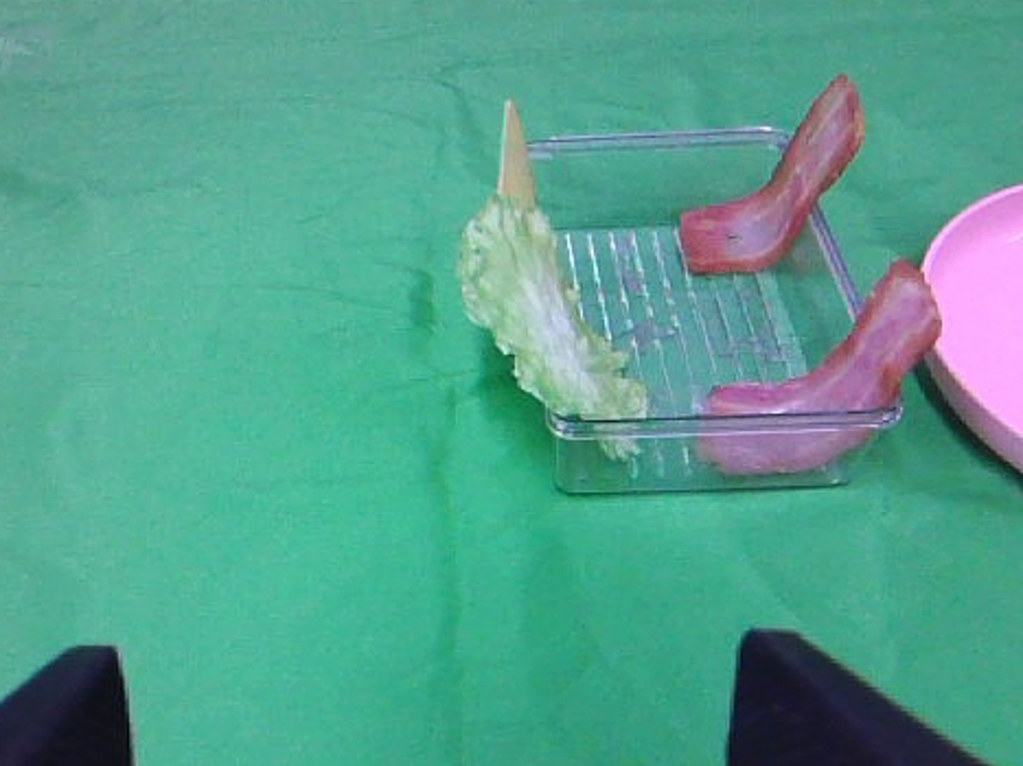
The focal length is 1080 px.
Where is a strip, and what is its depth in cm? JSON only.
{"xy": [745, 235], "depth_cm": 53.7}
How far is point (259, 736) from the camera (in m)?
0.38
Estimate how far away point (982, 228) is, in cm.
51.4
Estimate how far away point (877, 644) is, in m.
0.40
